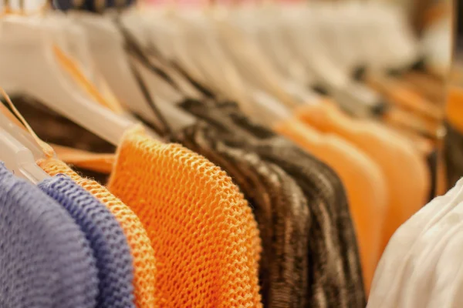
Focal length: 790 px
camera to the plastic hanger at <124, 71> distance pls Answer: about 41.2 in
